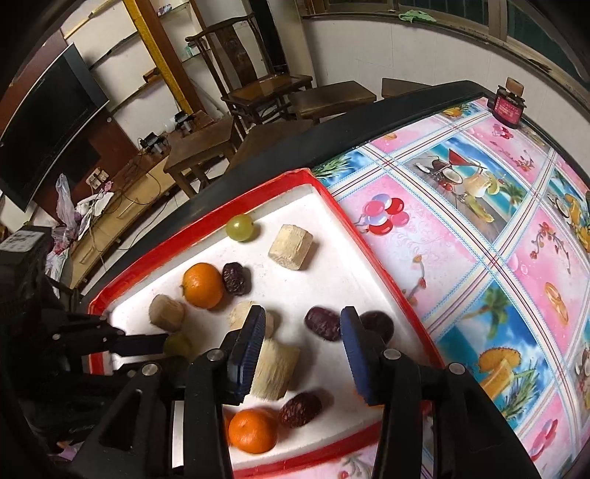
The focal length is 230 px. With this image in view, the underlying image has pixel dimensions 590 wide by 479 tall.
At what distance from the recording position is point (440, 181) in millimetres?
192

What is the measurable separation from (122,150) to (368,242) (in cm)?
204.3

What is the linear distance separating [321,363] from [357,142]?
23.6cm

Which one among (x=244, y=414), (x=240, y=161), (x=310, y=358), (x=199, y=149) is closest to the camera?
(x=244, y=414)

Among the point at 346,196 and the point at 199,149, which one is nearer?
the point at 346,196

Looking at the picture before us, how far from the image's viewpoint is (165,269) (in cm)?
20.5

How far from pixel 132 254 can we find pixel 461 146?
1.457 feet

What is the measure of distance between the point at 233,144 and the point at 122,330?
91.9 centimetres

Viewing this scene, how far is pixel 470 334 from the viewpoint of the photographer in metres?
0.127

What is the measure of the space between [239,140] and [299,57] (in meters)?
1.030

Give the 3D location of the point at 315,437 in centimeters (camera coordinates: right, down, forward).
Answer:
(1.0, 12.6, 11.7)

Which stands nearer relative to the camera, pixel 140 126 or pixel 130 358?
pixel 130 358

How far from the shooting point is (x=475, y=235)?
0.159m

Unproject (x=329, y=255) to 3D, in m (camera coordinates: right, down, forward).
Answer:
(0.022, 0.002, 0.178)

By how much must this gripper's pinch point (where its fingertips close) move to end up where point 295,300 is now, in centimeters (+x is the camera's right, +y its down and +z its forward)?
(-0.5, -0.2, 3.7)

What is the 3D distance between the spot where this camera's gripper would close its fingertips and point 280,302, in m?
0.042

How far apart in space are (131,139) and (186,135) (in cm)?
56.6

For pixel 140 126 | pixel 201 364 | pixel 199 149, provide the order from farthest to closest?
1. pixel 140 126
2. pixel 199 149
3. pixel 201 364

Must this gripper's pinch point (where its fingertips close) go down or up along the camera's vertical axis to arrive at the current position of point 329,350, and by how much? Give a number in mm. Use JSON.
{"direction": "down", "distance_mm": 30}

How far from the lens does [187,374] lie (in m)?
0.064

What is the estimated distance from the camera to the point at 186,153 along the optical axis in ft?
2.932

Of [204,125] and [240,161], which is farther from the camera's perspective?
[204,125]

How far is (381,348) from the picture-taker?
83 millimetres

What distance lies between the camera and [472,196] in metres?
0.177

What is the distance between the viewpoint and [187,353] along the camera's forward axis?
152 millimetres

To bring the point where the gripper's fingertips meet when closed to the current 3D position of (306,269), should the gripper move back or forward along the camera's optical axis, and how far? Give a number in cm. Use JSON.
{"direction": "forward", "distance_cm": 4.7}

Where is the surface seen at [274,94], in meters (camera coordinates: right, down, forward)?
(-0.142, -0.860, 1.007)
